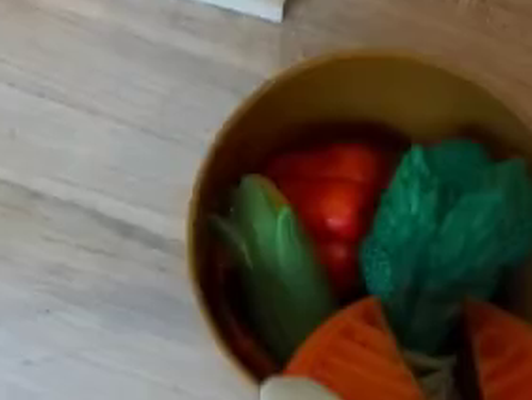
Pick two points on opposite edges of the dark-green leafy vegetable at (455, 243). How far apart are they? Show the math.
Actual size ≈ 5.3 cm
Opposite edges: (391, 181), (496, 284)
Apparent size = √((496 − 391)² + (284 − 181)²) = 147 px
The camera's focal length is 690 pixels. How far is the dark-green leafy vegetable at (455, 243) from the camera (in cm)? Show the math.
Depth = focal length × actual size / apparent size = 690 × 5.3 / 147 = 24.9 cm
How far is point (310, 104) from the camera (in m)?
0.27
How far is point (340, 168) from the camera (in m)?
0.28
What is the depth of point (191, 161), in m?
0.34
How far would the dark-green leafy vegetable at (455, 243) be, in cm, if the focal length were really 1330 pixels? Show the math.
Depth = focal length × actual size / apparent size = 1330 × 5.3 / 147 = 48.0 cm
